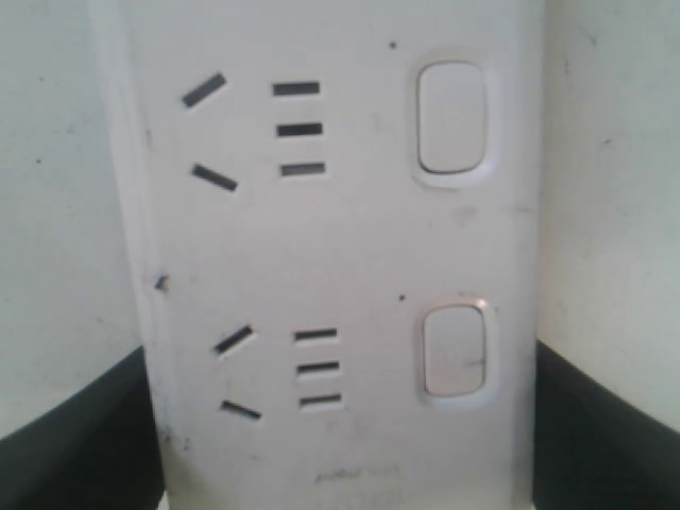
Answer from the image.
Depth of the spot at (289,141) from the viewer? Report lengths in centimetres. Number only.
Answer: 7.1
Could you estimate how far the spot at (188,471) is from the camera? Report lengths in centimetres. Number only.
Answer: 8.5
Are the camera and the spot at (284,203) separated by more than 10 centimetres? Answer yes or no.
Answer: no
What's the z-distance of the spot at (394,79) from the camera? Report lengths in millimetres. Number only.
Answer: 71
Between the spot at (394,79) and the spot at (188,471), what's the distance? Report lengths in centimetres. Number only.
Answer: 6.8
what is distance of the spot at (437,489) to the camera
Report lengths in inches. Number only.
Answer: 2.5
